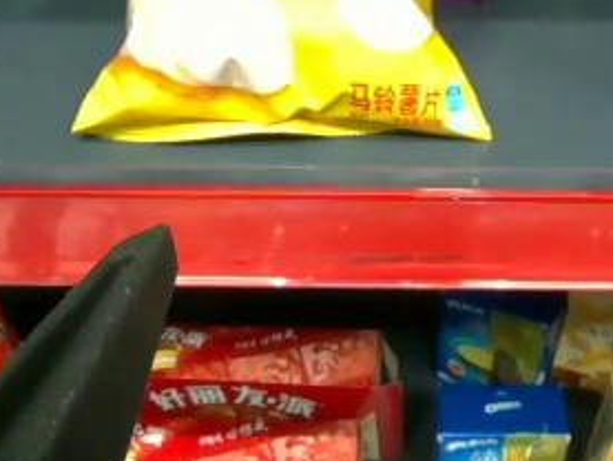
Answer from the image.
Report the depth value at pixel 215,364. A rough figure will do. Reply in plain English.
It's roughly 57 centimeters from the lens.
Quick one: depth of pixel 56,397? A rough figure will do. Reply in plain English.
9 centimeters from the camera.
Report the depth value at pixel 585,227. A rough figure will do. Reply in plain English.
I'd estimate 27 centimeters.
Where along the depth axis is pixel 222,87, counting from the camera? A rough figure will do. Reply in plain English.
I'd estimate 29 centimeters.
